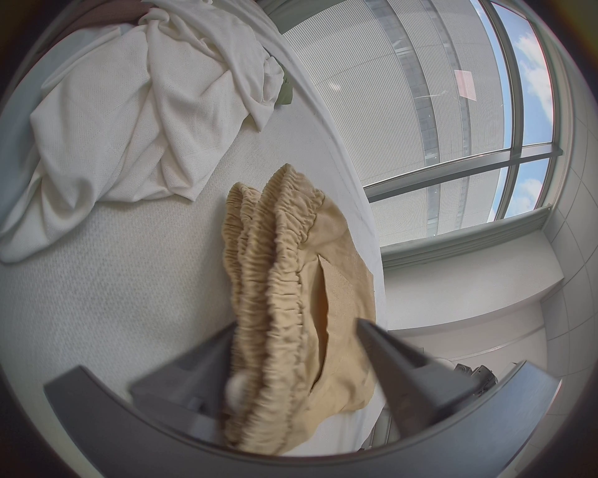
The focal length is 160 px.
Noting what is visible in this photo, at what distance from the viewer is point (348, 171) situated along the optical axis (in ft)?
2.00

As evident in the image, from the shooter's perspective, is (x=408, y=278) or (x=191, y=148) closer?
(x=191, y=148)

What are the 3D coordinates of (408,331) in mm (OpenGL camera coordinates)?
(1283, -1081, -1500)

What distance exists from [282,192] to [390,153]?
139.1cm

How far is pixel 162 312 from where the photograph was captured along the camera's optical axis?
0.06 metres

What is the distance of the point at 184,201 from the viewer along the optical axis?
3.26 inches

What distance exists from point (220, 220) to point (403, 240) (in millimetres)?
1938

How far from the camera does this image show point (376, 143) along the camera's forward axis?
103.6 centimetres

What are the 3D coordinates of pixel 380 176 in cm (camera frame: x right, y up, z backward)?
(70.2, 54.0, -124.4)

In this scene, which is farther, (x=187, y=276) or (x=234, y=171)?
(x=234, y=171)

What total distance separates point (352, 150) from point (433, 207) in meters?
0.93

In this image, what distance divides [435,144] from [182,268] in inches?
62.85

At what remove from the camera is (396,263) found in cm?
172.3

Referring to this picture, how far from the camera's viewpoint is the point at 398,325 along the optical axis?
4.973 feet

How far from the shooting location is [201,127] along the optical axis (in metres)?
0.07

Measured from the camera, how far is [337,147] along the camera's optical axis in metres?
0.53

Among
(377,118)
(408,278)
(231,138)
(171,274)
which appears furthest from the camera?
(408,278)

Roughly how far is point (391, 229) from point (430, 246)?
0.49 metres

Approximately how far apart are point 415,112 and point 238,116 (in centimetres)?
135.4

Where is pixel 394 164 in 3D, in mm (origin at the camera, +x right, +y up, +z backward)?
(792, 615, -1133)

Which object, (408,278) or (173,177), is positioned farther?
(408,278)

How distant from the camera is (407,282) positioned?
1663 mm

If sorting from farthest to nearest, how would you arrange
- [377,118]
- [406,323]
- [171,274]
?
[406,323] → [377,118] → [171,274]
